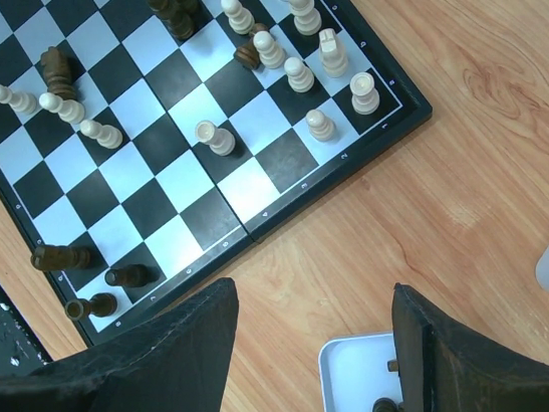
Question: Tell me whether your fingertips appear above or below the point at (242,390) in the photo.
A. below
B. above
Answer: B. above

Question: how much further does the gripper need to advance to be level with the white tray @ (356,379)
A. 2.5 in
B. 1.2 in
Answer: B. 1.2 in

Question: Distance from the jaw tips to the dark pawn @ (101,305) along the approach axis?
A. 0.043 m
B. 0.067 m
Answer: B. 0.067 m

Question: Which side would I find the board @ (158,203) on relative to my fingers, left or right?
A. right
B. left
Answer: B. left

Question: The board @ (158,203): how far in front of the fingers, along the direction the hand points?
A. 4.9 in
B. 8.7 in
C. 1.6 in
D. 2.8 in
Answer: A. 4.9 in

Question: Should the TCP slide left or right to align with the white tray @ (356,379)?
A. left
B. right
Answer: B. right

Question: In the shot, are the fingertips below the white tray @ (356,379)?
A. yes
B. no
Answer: B. no

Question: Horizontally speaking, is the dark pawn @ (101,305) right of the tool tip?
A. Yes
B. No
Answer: B. No

